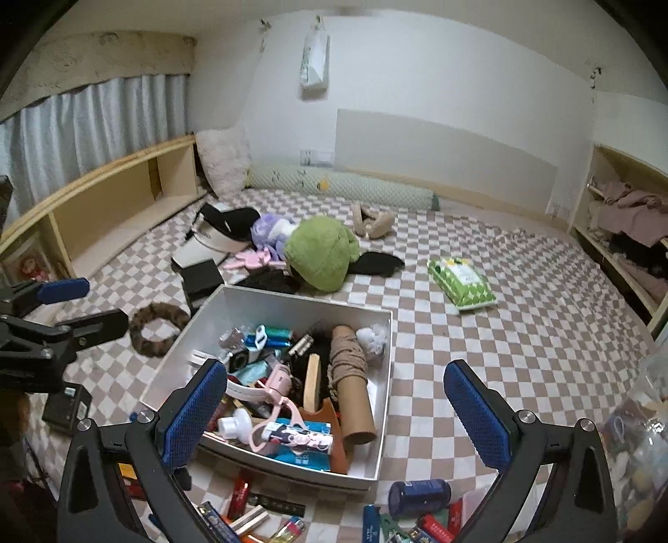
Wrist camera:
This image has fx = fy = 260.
Okay, the surface at (294, 407) versus the surface at (434, 211): which one's closer to the camera?
Answer: surface at (294, 407)
Which one is farther, camera-wise: the surface at (403, 166) or the surface at (198, 266)?
Answer: surface at (403, 166)
Range to the surface at (227, 255)? I need it in centimetres. Roughly is fine. Just the number.
Answer: 70
Determine whether the surface at (274, 193) is positioned farther from the camera than the surface at (127, 313). Write 1 for yes and 0 for no.
Answer: 1
How far apart, point to point, are the surface at (127, 313) and the surface at (294, 407)? I need it in centimetres. Roughly is fine. Just the number.
Answer: 51
How much distance lies between the surface at (403, 166) and the surface at (274, 193), point to point? I need it in centimetres. Roughly is fine. Just the number.
Answer: 62
